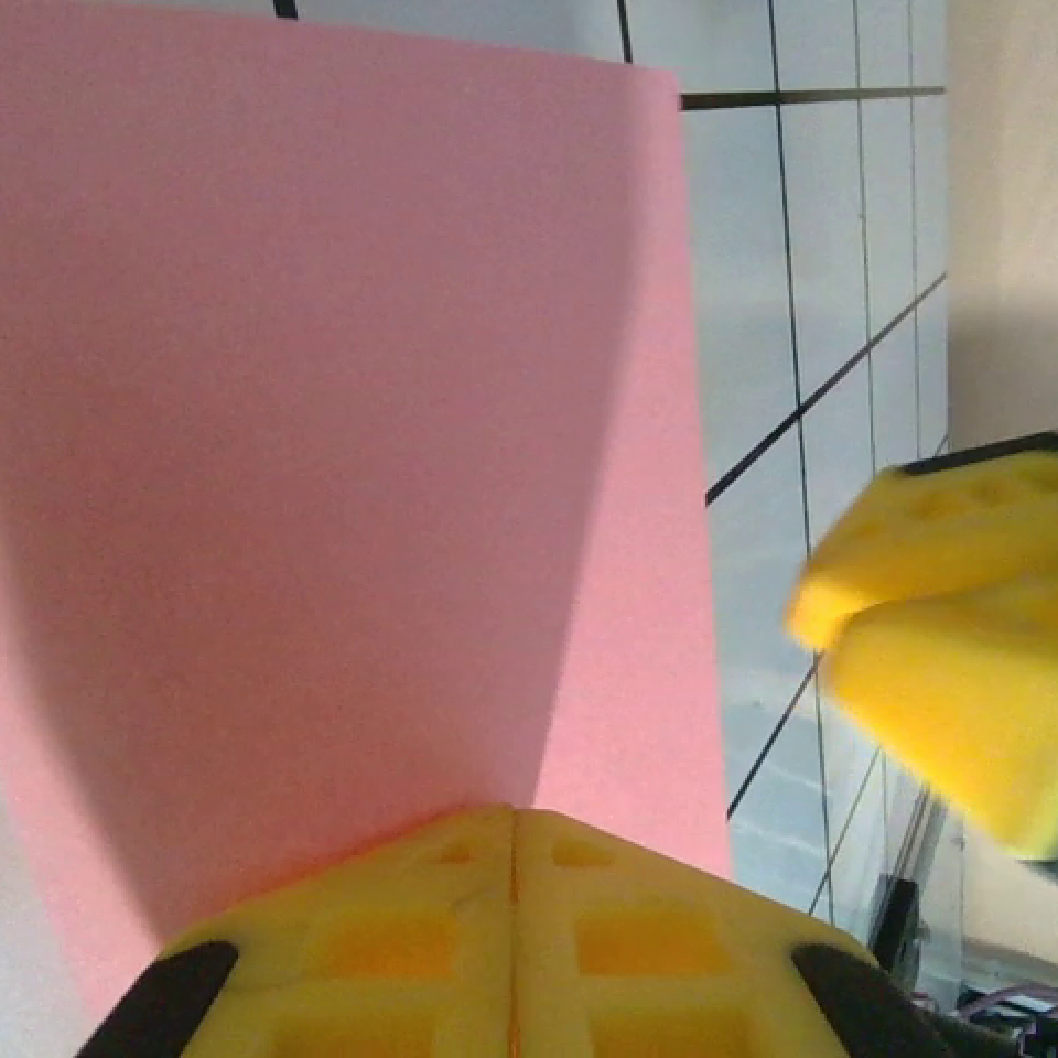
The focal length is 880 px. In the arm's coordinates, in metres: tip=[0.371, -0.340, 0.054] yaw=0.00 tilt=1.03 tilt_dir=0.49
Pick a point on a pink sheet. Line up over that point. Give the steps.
Pink sheet: pixel (263, 340)
Where the gripper would land: (256, 779)
Offset right in the image ≈ 0.000 m
Offset up in the image ≈ 0.058 m
Image right, in the arm's axes = (cos(yaw), sin(yaw)) = (cos(0.00), sin(0.00)) = (1.000, 0.000)
Image up, in the arm's axes = (-sin(yaw), cos(yaw)) = (0.000, 1.000)
Move = offset right × image right + offset up × image up = 0.000 × (1.000, 0.000) + 0.058 × (0.000, 1.000) = (0.000, 0.058) m
Target = tip + move = (0.371, -0.340) + (0.000, 0.058) = (0.371, -0.282) m
Distance to move = √(0.000² + 0.058²) = 0.058 m
Lined up before the move (within 0.02 m)? 0.058 ≥ 0.02, so no
